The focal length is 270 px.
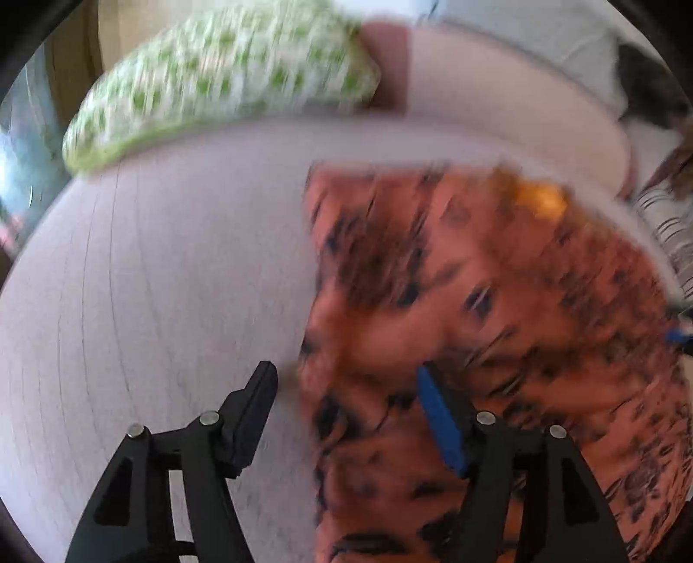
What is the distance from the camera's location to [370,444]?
96 mm

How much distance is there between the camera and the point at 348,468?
0.091 meters

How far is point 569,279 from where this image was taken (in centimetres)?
14.8

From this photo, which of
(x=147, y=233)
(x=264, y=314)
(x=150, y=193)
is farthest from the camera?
(x=150, y=193)

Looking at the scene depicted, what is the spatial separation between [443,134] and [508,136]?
17.3 centimetres

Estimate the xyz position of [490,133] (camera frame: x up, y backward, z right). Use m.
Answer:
(0.308, -0.382, 0.275)

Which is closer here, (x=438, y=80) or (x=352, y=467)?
(x=352, y=467)

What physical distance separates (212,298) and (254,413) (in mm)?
85

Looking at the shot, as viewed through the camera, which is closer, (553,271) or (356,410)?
(356,410)

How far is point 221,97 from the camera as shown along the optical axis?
25.2cm

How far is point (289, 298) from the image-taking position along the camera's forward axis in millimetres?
143

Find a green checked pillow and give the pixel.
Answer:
[217,78]

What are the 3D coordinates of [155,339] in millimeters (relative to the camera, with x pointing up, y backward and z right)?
(-25, -122, -109)

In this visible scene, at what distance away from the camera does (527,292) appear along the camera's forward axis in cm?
13.4

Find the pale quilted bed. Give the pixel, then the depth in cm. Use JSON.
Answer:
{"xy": [152, 282], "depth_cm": 14.4}

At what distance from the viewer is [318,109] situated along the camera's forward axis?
0.324 metres

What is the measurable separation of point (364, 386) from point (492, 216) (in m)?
0.154

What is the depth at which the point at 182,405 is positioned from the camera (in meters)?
0.104

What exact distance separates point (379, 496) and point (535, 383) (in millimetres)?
97
